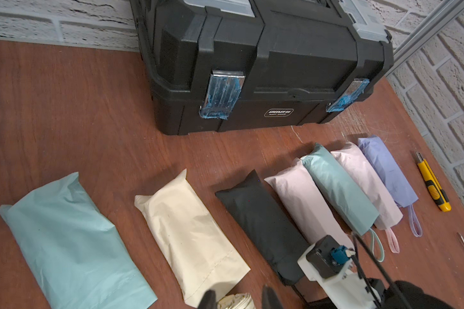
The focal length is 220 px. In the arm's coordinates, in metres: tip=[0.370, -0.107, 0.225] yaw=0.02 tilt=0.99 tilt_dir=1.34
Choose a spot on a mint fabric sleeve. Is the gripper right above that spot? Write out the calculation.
Mint fabric sleeve: at (97, 292)
Where the gripper would land: (184, 293)
Offset right in the picture ≈ -0.091 m
Offset up in the picture ≈ 0.002 m
Picture right, in the arm's axes = (cos(yaw), sin(yaw)) = (cos(0.02), sin(0.02)) = (1.000, 0.020)
Picture up, in the arm's axes = (-sin(yaw), cos(yaw)) = (-0.020, 1.000)
Move = offset right × picture right + offset up × picture up = -0.091 × (1.000, 0.020) + 0.002 × (-0.020, 1.000) = (-0.091, 0.000) m
Goal = tip + move = (0.370, -0.107) + (-0.091, 0.000) = (0.279, -0.107) m
Distance to move = √((-0.091)² + 0.000²) = 0.091 m
Lined up (within 0.02 m)? 0.091 ≥ 0.02, so no
